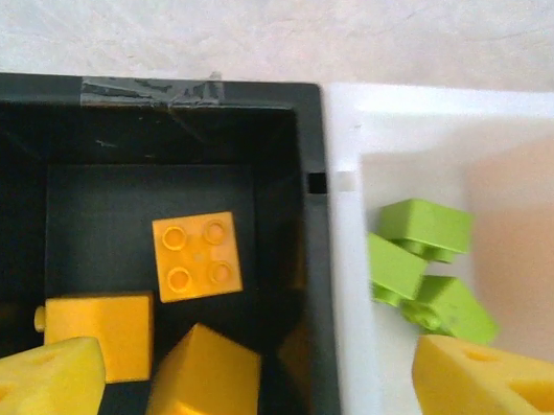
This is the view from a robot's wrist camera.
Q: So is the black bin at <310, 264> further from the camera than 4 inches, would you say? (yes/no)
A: yes
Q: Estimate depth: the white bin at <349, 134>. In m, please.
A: 0.140 metres
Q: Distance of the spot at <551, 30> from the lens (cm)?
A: 26.9 centimetres
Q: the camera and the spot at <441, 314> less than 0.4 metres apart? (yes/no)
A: yes
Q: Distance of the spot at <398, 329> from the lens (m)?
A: 0.217 metres
